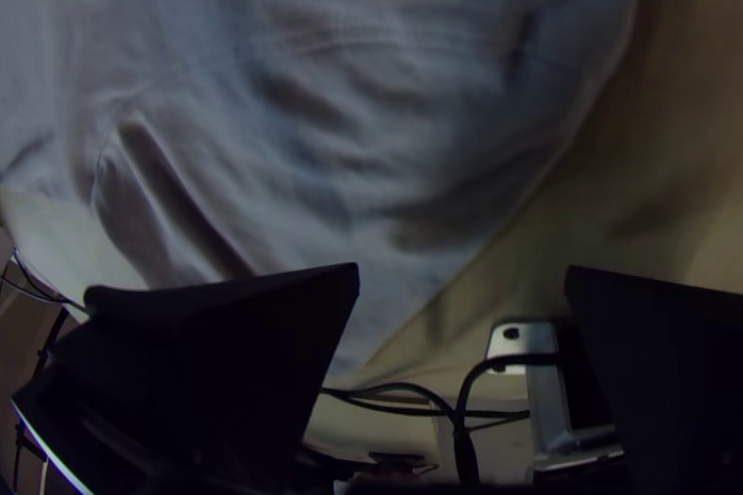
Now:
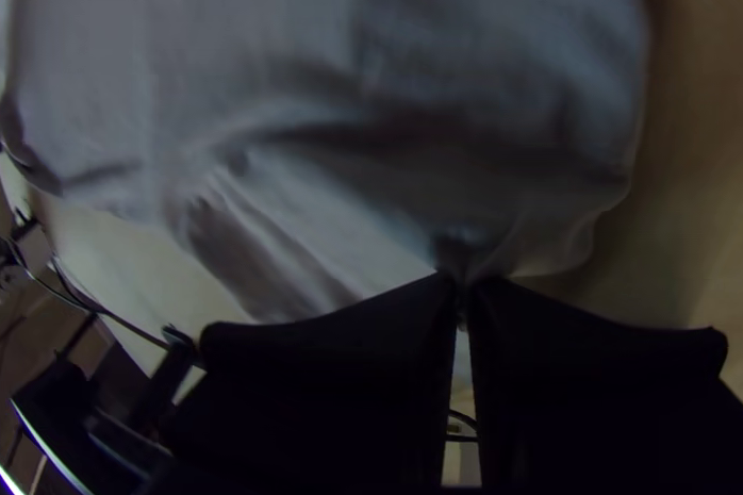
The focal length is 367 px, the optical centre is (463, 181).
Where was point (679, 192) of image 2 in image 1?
[681, 124]
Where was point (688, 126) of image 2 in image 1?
[693, 38]
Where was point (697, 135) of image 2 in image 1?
[705, 52]
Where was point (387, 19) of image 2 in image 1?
out of view
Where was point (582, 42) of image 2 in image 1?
out of view
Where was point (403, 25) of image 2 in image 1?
out of view
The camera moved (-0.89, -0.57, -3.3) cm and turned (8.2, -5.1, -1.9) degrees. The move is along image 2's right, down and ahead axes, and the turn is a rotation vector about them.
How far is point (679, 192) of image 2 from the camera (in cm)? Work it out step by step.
Match in image 1: (681, 124)
Lens distortion: too large to triangulate
Depth by eye ≈ 12.4 cm
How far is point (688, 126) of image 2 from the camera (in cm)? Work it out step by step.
Match in image 1: (693, 38)
Lens distortion: too large to triangulate
Depth by eye ≈ 11.1 cm
